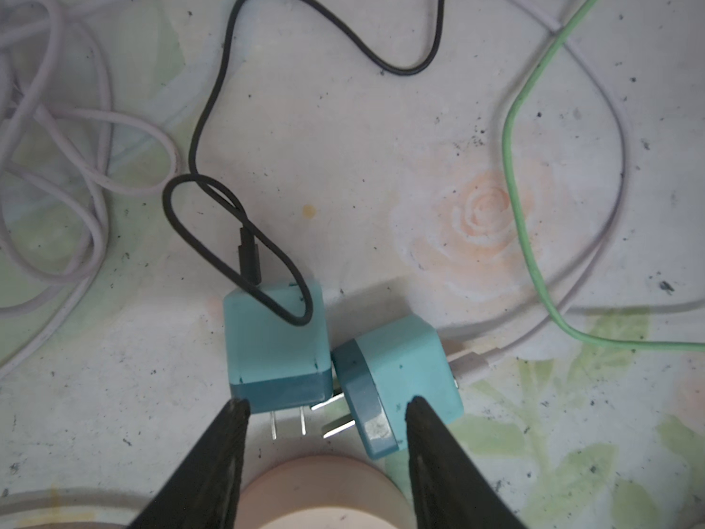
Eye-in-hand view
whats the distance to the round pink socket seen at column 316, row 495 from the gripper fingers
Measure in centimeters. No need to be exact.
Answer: 6 centimeters.
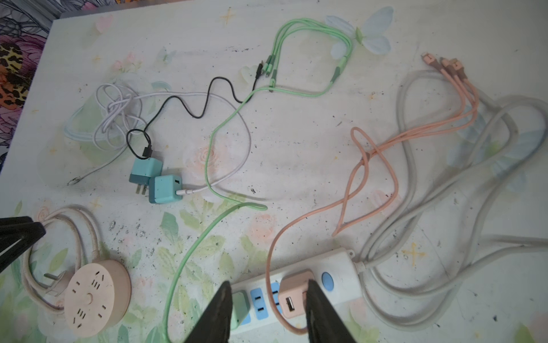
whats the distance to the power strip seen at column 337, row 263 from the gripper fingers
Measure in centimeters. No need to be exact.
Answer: 17 centimeters.
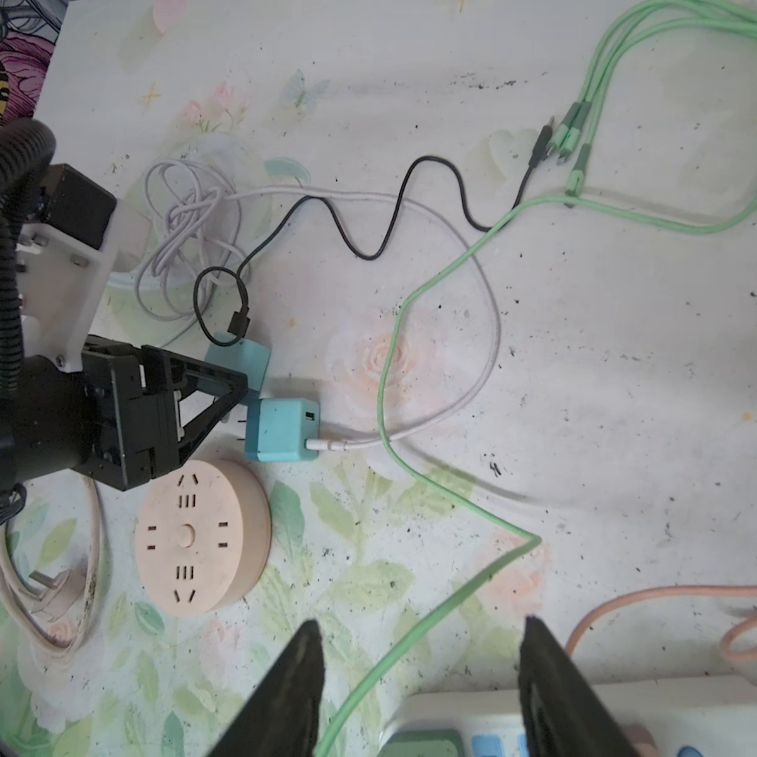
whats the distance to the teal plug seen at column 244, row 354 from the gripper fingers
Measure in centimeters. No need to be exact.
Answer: 26 centimeters.
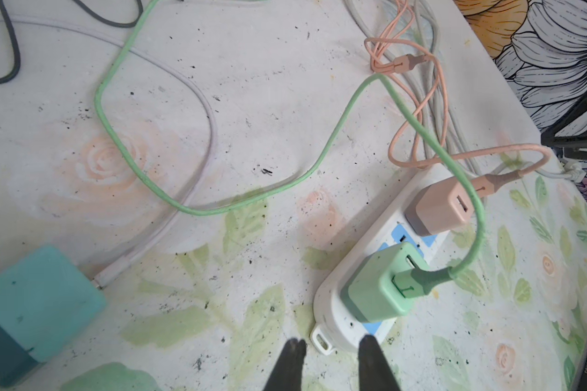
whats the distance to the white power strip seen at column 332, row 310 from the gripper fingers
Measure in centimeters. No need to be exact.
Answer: 12 centimeters.
